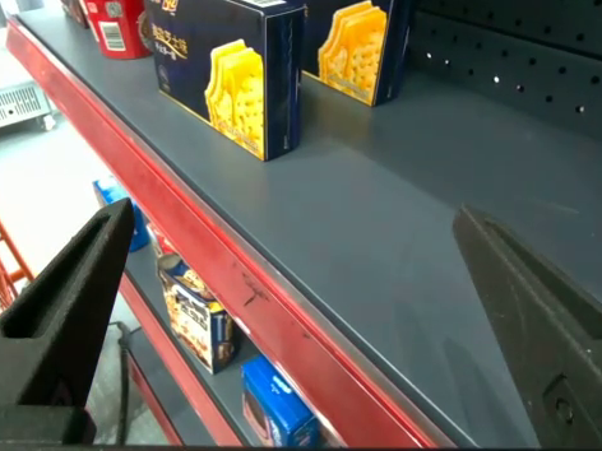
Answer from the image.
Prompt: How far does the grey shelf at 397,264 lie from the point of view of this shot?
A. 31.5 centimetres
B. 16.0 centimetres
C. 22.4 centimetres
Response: C. 22.4 centimetres

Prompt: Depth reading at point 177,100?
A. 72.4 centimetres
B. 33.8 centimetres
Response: B. 33.8 centimetres

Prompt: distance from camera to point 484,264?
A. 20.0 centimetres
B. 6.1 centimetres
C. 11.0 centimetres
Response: C. 11.0 centimetres

